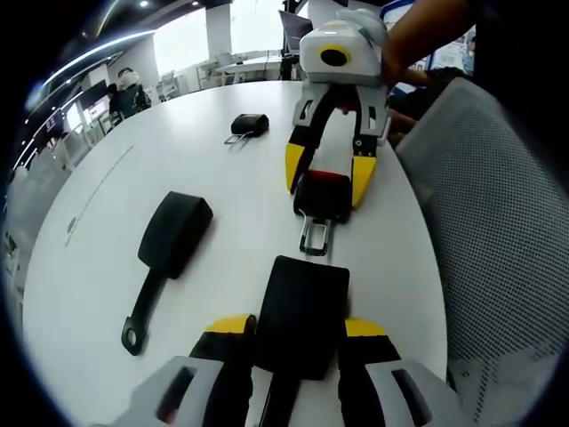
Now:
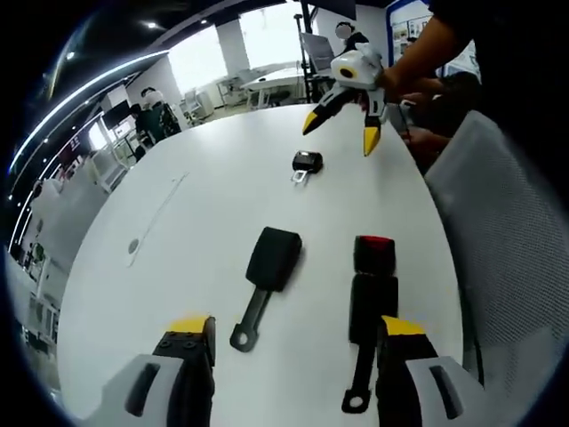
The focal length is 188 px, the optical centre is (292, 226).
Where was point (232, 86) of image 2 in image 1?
[211, 71]
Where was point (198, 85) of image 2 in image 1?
[177, 68]
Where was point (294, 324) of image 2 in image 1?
[191, 326]
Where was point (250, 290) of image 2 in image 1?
[148, 274]
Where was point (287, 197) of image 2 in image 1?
[215, 162]
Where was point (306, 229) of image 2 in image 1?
[226, 197]
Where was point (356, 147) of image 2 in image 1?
hidden
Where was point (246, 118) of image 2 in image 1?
[206, 93]
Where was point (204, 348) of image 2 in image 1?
on the gripper
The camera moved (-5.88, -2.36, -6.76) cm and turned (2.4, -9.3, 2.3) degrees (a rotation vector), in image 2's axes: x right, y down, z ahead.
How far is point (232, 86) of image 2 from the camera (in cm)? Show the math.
In image 1: (211, 71)
Lens distortion: too large to triangulate
Estimated depth ≈ 320.8 cm
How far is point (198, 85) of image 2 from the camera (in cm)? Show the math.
In image 1: (177, 68)
Lens distortion: too large to triangulate
Estimated depth ≈ 313.7 cm
